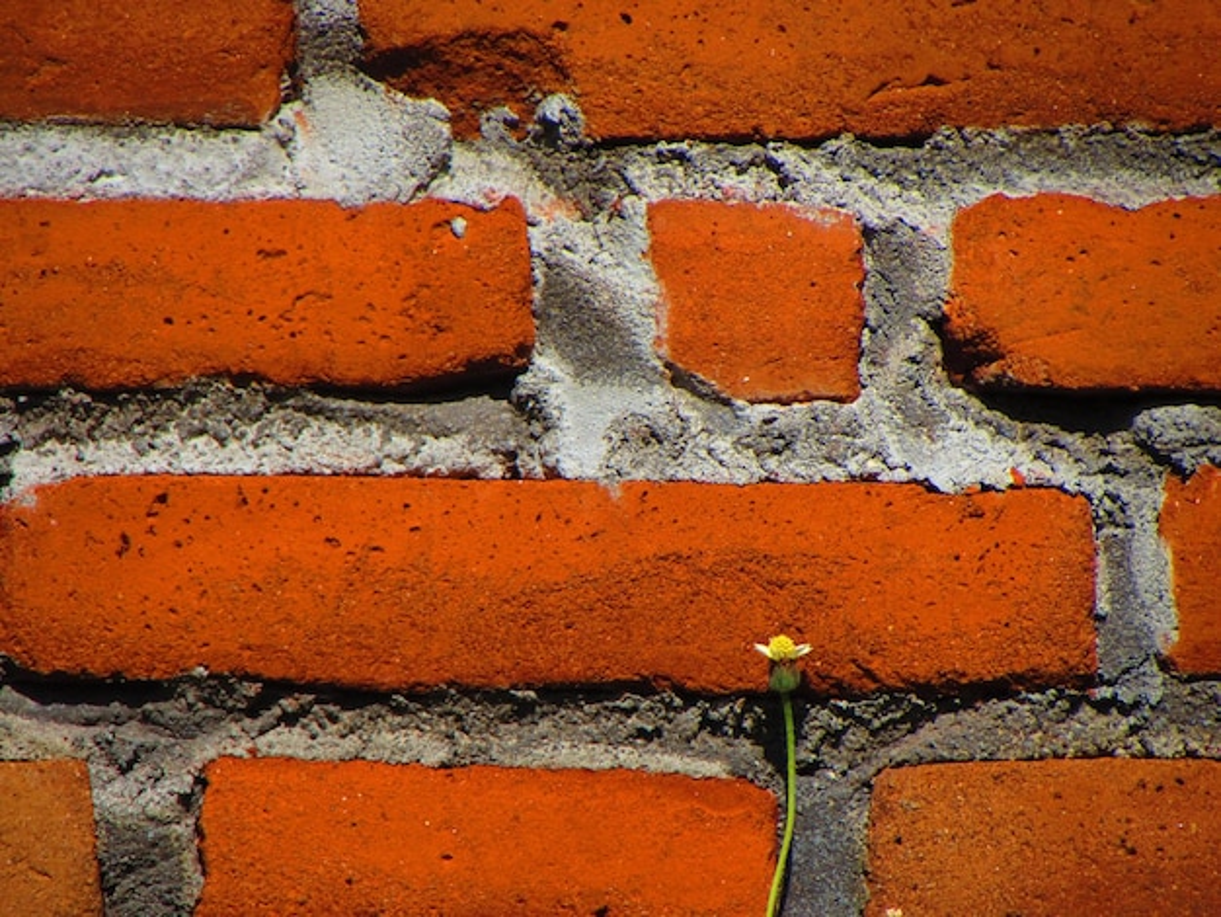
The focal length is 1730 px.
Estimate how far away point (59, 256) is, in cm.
45.0
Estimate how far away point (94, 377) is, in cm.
45.2
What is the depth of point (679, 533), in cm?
45.4
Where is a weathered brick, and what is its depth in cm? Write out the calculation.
Location: (761, 297)
Edge pixels: (648, 219), (859, 381)
Size in the image = sqrt((859 - 648)^2 + (381 - 219)^2) = 266 px
Physical size ≈ 7.0 cm
Distance from the camera = focal length * physical size / size in the image = 1730 * 7.0 / 266 = 45.5 cm
